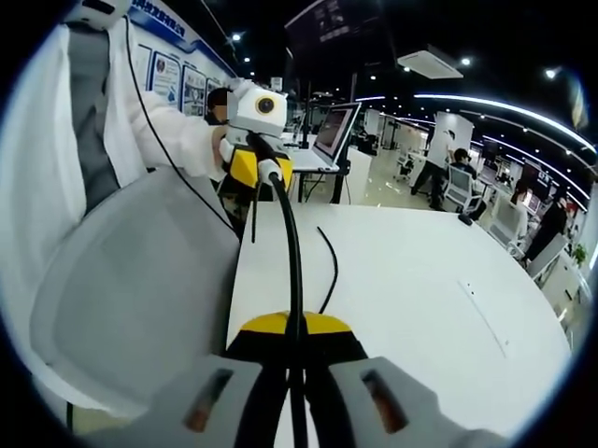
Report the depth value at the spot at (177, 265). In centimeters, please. 26.1 cm
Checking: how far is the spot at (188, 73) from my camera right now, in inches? 63.3 in
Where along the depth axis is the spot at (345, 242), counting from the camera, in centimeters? 52.7 cm
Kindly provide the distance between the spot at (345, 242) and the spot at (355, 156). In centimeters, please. 164.2 cm
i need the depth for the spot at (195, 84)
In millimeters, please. 1875 mm
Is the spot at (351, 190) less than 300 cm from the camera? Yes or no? yes
